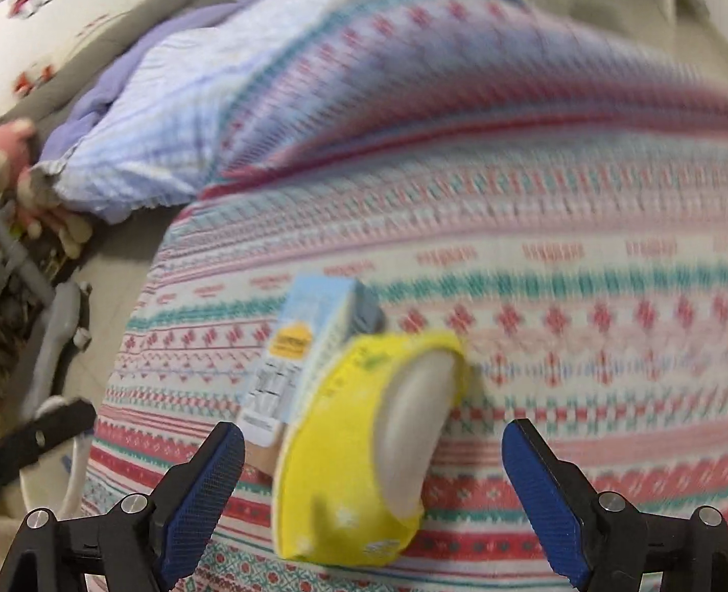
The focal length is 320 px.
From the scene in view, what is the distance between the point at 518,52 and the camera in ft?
0.625

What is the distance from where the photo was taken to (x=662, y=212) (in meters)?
0.176

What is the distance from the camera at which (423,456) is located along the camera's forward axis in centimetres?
14.1

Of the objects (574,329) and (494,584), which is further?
(574,329)

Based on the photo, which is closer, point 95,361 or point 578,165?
point 578,165

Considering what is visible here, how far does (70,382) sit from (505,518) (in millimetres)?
1480

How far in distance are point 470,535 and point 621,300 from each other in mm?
160

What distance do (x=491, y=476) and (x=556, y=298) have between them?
4.39 inches

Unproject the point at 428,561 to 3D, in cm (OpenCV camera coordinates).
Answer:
(3.3, 13.6, 14.2)

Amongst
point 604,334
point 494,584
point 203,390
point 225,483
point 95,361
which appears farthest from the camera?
point 95,361

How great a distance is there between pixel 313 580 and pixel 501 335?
18.5cm

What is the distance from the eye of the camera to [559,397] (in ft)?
0.541

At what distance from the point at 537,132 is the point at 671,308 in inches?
6.49

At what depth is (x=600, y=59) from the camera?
0.169 meters

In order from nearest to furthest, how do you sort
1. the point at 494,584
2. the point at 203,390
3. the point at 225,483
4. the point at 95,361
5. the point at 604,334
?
the point at 225,483
the point at 494,584
the point at 604,334
the point at 203,390
the point at 95,361

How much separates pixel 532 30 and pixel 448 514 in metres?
0.311

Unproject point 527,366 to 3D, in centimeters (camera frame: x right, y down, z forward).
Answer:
(9.4, 4.0, 18.3)

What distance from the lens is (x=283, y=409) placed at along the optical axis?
7.21 inches

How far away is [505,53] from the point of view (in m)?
0.194

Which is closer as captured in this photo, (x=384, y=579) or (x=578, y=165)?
(x=384, y=579)

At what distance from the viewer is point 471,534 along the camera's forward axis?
0.467 feet

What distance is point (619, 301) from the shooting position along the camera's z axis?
0.171m

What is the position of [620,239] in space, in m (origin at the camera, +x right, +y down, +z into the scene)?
(0.169, -0.039, 0.184)
